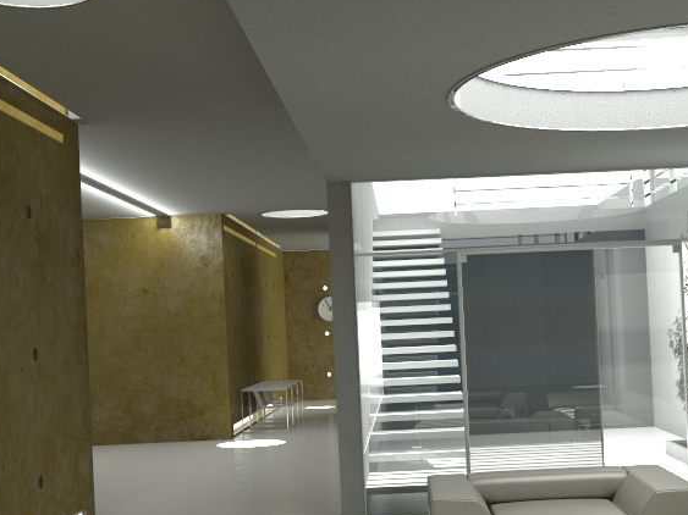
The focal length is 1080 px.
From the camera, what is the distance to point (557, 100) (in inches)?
263

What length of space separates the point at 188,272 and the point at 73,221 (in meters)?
7.14

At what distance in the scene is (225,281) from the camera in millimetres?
16028

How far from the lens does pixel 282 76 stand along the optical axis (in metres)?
5.07

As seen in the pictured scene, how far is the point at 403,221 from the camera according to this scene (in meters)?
8.66

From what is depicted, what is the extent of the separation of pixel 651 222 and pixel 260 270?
12213 mm

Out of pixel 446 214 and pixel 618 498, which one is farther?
pixel 446 214

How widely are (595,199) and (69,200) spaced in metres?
4.17

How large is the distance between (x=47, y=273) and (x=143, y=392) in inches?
317

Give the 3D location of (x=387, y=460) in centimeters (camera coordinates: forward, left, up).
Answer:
(854, -35, -162)

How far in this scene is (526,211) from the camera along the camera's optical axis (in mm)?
8612

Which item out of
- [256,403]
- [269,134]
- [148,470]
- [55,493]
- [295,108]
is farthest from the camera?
[256,403]

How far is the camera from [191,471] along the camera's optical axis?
12.2 meters

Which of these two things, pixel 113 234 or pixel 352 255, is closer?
pixel 352 255

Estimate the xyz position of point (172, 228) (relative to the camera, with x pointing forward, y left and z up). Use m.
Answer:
(16.01, 2.48, 0.41)

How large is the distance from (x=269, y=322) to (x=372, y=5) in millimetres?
17126

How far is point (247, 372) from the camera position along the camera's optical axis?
58.1ft

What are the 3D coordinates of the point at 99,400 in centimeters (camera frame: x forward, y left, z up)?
(1590, 354, -209)

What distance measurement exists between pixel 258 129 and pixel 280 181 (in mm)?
3275

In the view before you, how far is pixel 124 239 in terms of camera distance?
16028 millimetres

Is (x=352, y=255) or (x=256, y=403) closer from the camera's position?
(x=352, y=255)

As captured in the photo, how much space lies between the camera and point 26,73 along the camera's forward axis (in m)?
7.34

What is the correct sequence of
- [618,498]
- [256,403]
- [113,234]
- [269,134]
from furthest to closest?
[256,403], [113,234], [269,134], [618,498]
